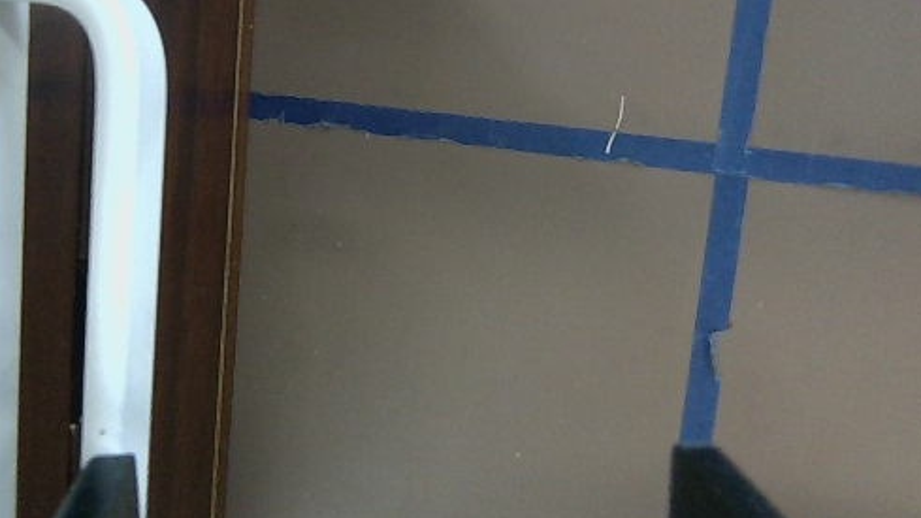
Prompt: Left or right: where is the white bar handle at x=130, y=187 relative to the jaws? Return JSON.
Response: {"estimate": "left"}

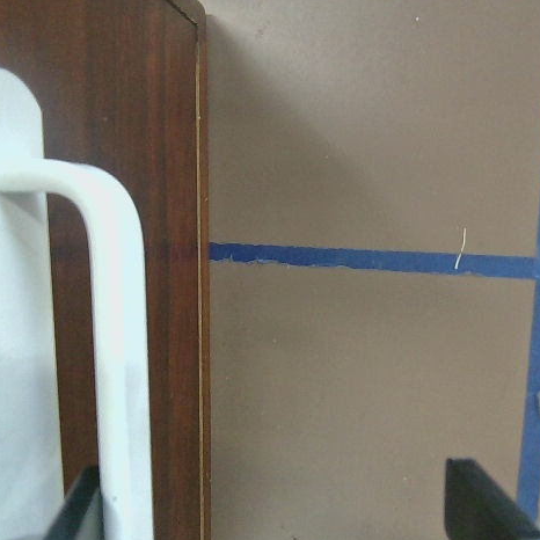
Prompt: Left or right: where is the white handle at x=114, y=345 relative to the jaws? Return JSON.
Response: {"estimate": "left"}

